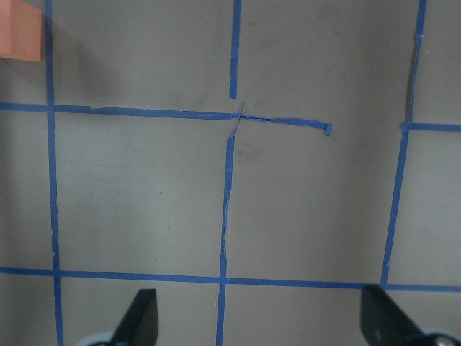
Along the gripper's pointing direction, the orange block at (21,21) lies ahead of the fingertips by 10 inches.
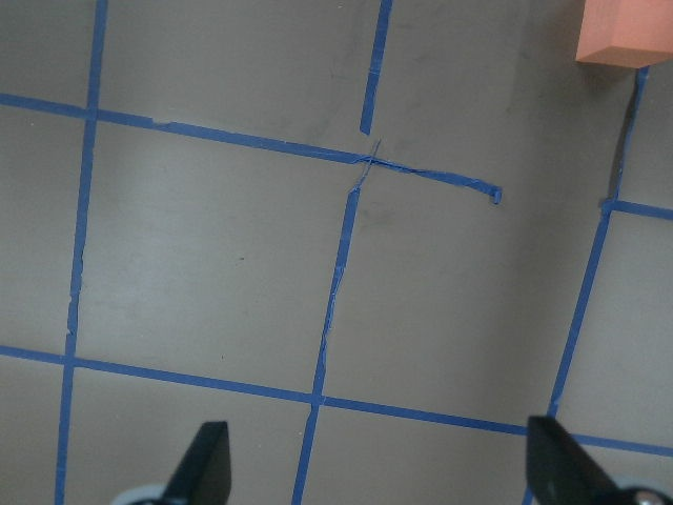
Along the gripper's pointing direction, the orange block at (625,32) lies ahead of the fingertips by 9 inches.
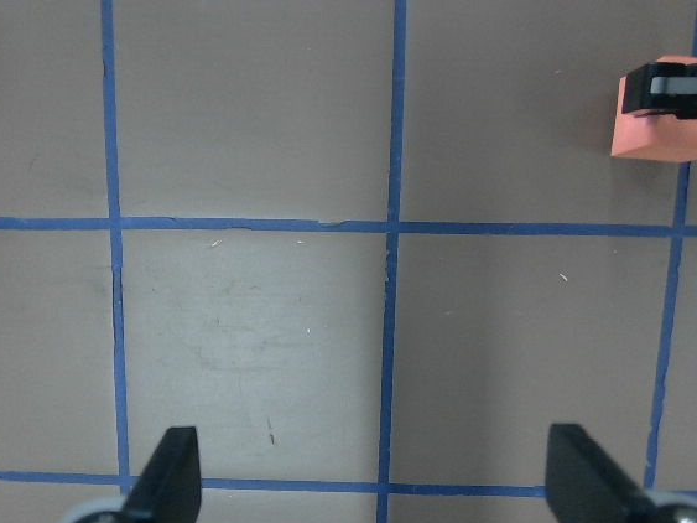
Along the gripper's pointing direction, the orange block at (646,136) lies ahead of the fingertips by 12 inches.
